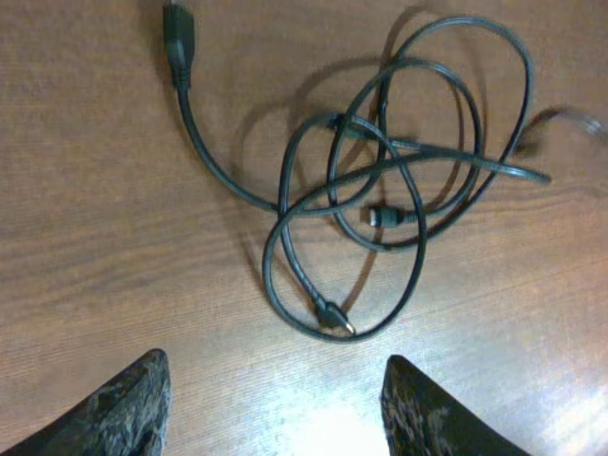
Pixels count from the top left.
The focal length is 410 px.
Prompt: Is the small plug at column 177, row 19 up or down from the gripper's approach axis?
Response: Move up.

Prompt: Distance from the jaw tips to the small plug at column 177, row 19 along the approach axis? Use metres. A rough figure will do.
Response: 0.18 metres or so.

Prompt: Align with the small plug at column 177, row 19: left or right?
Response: Left.

